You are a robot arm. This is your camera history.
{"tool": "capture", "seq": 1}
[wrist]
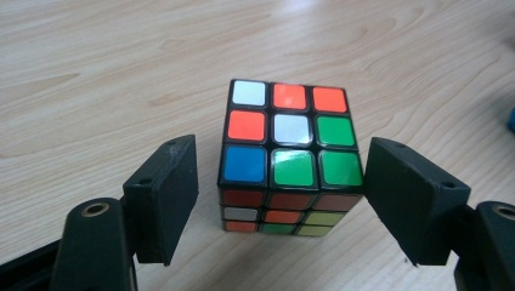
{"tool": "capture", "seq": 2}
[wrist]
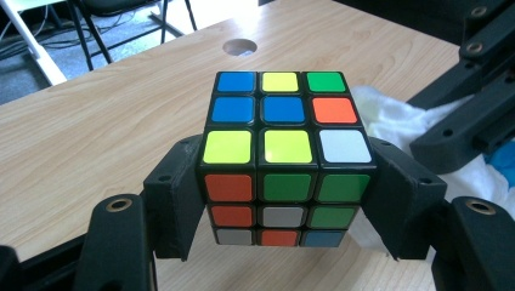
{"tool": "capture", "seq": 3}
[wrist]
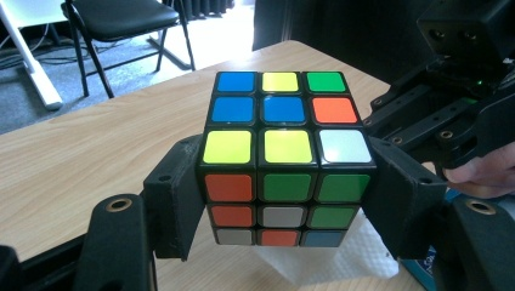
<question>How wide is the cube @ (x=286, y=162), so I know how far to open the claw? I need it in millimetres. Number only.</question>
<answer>49</answer>
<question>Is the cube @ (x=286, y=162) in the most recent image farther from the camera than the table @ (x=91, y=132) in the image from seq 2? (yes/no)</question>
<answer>No</answer>
